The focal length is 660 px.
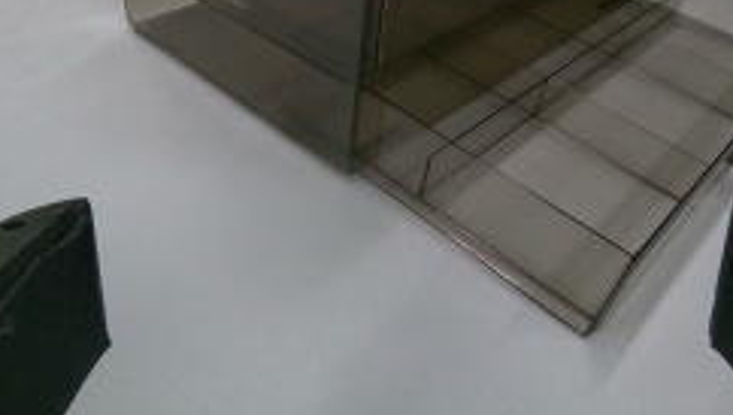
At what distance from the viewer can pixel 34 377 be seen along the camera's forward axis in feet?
0.24

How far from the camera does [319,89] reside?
215 millimetres

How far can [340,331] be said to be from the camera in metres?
0.18

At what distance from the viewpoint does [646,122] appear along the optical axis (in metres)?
0.27

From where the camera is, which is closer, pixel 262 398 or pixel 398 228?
pixel 262 398

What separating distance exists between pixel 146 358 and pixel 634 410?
12.6 centimetres

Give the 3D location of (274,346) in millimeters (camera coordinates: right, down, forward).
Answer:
(-24, 37, 174)

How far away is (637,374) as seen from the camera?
0.18 metres

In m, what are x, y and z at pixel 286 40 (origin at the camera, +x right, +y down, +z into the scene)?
(-0.027, -0.055, 0.214)

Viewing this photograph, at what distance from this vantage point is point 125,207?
7.97 inches

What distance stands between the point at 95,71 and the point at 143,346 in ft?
0.44

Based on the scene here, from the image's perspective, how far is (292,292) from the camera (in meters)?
0.19

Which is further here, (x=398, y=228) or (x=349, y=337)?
(x=398, y=228)

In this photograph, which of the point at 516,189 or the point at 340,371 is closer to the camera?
the point at 340,371

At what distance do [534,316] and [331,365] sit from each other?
2.42 inches

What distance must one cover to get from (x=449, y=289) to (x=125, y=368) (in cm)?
9.2

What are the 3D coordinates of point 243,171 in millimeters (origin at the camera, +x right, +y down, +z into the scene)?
(-42, -12, 222)

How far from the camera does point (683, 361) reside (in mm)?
187

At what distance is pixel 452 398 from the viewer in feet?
0.56

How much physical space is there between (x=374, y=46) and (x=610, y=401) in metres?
0.12

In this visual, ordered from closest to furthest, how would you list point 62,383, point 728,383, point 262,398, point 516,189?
point 62,383
point 262,398
point 728,383
point 516,189

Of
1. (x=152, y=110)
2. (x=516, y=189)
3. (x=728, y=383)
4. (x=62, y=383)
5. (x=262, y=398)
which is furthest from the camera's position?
(x=152, y=110)
